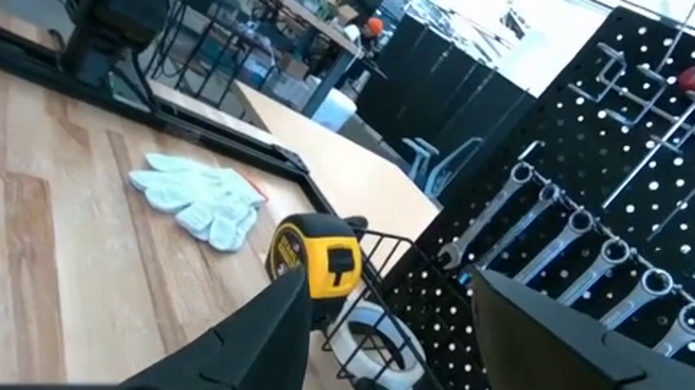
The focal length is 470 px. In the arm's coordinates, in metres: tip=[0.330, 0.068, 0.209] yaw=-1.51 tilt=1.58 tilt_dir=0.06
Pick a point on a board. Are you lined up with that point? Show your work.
Board: at (691, 239)
Spot straight below the gripper: below the picture
Offset right in the picture ≈ 0.245 m
Offset up in the picture ≈ 0.218 m
Picture right, in the arm's axes = (cos(yaw), sin(yaw)) = (cos(-1.51), sin(-1.51)) = (0.061, -0.998)
Picture up, in the arm's axes = (-sin(yaw), cos(yaw)) = (0.998, 0.061)
Move = offset right * picture right + offset up * picture up = 0.245 * (0.061, -0.998) + 0.218 * (0.998, 0.061) = (0.233, -0.231) m
Target = tip + move = (0.330, 0.068) + (0.233, -0.231) = (0.563, -0.163) m
Distance to move = sqrt(0.233^2 + (-0.231)^2) = 0.328 m
Lined up (within 0.02 m)? 0.328 >= 0.02, so no
